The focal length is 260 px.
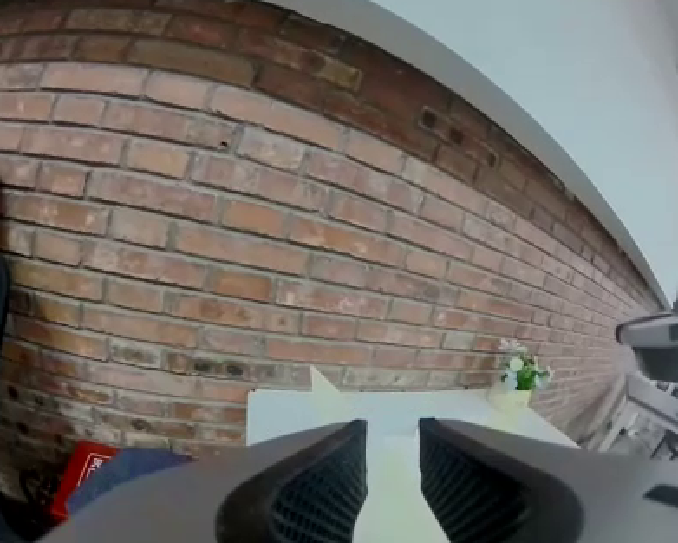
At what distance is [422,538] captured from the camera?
0.783 ft

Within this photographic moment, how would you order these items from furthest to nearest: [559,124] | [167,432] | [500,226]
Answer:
[500,226] → [167,432] → [559,124]

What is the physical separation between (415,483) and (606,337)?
1.503m

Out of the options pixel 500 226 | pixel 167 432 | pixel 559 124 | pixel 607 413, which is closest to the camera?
pixel 559 124

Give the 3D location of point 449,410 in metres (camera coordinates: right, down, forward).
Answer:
(0.279, 0.359, 0.575)

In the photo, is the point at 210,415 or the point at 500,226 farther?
the point at 500,226

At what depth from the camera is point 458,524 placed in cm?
6.5

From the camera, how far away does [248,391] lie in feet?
1.682

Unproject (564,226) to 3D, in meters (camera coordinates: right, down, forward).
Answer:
(0.723, -0.167, 0.659)

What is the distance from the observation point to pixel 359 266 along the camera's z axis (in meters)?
0.519

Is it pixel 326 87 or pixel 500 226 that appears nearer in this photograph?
pixel 326 87

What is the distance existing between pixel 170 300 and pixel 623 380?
3112 millimetres

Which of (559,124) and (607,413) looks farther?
(607,413)

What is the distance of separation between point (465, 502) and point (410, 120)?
57.2 cm

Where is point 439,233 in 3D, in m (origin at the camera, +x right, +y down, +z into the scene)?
(0.220, -0.088, 0.549)

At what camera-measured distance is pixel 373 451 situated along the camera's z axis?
0.405m

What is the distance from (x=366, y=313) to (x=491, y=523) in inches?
19.43

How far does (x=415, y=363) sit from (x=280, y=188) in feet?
1.658

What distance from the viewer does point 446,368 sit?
2.126ft

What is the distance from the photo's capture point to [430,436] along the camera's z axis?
90mm

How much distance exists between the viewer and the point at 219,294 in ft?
1.519

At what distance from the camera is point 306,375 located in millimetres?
540

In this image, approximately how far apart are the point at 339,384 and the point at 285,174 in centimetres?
45.1
